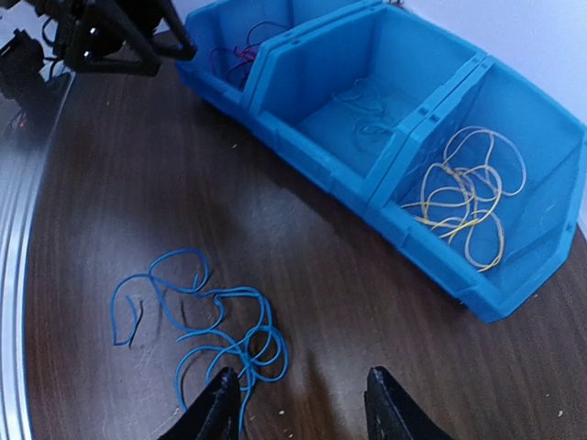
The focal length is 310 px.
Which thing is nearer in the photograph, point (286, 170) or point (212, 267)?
point (212, 267)

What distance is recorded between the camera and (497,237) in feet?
0.96

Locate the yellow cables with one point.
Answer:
(462, 206)

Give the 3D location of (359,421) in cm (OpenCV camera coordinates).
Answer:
(5.1, 16.8, 21.7)

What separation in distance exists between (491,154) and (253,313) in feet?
1.13

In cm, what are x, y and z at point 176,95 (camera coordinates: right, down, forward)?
(-17.3, -17.4, 39.8)

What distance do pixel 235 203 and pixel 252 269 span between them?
0.07m

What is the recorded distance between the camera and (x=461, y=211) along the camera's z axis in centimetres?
30.5

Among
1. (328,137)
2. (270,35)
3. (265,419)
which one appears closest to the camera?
(265,419)

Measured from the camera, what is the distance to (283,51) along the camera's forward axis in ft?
0.87

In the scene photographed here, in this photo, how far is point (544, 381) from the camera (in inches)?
8.59

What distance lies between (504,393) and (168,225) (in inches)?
14.81

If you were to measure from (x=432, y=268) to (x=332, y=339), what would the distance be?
105 mm

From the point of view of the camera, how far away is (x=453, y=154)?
0.34 meters

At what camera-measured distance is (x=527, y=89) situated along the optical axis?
0.26m

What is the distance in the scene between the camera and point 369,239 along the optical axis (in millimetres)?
296

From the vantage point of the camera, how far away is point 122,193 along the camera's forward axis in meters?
0.32

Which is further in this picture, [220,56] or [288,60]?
[220,56]
